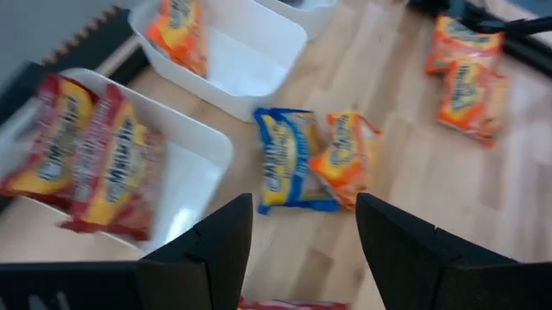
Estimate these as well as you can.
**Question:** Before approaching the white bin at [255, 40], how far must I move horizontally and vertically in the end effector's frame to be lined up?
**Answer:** 1.9 in left, 3.1 in up

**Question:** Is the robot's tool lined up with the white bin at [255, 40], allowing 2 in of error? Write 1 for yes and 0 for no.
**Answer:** 0

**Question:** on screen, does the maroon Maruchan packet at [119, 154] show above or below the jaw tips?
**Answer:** above

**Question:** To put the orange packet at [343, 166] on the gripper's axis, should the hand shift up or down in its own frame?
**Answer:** down

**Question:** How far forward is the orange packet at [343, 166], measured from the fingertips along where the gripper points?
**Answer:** 8.5 in

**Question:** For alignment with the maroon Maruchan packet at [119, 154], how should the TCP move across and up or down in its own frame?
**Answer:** 6.1 in left, 1.1 in down

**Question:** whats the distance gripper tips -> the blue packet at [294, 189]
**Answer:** 9.0 in

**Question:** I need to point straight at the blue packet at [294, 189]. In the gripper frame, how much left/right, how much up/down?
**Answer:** 0.3 in right, 3.7 in down

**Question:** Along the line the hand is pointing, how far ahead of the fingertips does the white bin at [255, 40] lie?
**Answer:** 14.7 in

